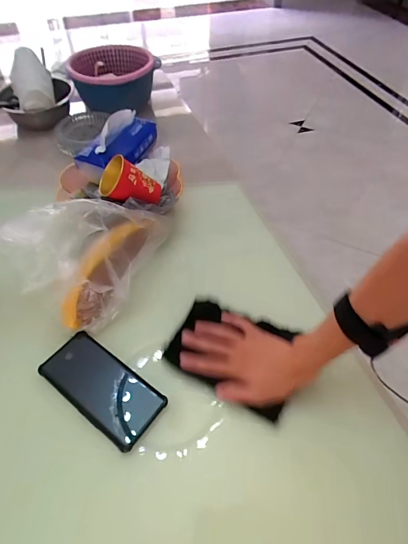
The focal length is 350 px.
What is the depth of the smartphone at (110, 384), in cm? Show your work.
Opposite edges: (61, 346), (147, 428)
True span parallel to the image plane ~ 15.4 cm
Span in pixels = sqrt((147 - 61)**2 + (428 - 346)**2) = 119 px
Depth = focal length * true span / span in pixels = 350 * 15.4 / 119 = 45.3 cm
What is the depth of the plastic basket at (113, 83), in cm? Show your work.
Opposite edges: (66, 66), (161, 66)
True span parallel to the image plane ~ 24.9 cm
Span in pixels = 161 - 66 = 95 px
Depth = focal length * true span / span in pixels = 350 * 24.9 / 95 = 91.7 cm
